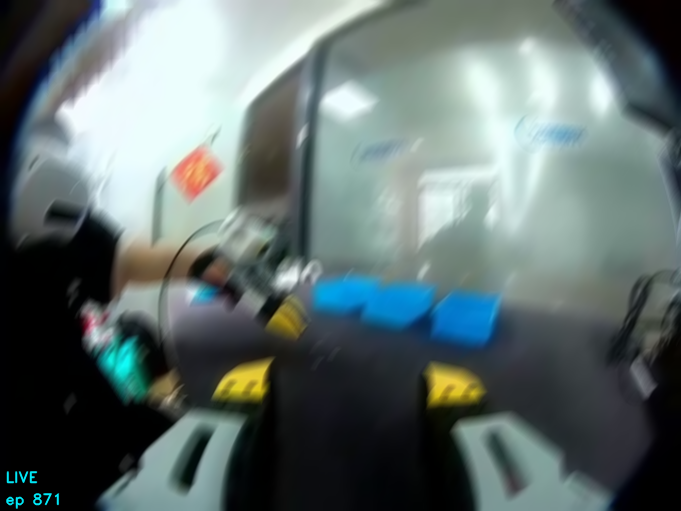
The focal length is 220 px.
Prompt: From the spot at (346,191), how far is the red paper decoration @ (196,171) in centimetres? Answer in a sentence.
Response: The segment joining the spot at (346,191) and the red paper decoration @ (196,171) has a length of 137.0 cm.

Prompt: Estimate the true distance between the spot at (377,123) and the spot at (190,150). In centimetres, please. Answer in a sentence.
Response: distance from the spot at (377,123) to the spot at (190,150) is roughly 153.3 cm

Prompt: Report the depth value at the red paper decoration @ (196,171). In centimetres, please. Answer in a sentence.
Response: The red paper decoration @ (196,171) appears at a camera distance of 137.4 cm.

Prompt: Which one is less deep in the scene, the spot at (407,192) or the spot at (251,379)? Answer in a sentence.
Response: Weighing the spot at (407,192) against the spot at (251,379) for camera distance, the nearer is the spot at (251,379).

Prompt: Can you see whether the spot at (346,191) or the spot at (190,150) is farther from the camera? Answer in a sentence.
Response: Between the spot at (346,191) and the spot at (190,150), the object deeper in the scene is the spot at (190,150).

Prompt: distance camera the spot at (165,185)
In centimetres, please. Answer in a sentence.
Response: In camera coordinates, the spot at (165,185) has a depth of 121.9 cm.

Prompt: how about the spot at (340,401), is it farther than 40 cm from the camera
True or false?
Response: False.

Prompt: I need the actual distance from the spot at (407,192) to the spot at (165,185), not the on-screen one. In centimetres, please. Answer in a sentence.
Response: The real-world distance between the spot at (407,192) and the spot at (165,185) is approximately 174.2 cm.

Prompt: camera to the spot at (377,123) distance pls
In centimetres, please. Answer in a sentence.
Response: The camera sees the spot at (377,123) at a depth of 79.0 cm.

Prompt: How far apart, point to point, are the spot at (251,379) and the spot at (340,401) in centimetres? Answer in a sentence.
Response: Going straight from the spot at (251,379) to the spot at (340,401) covers 17.4 cm.

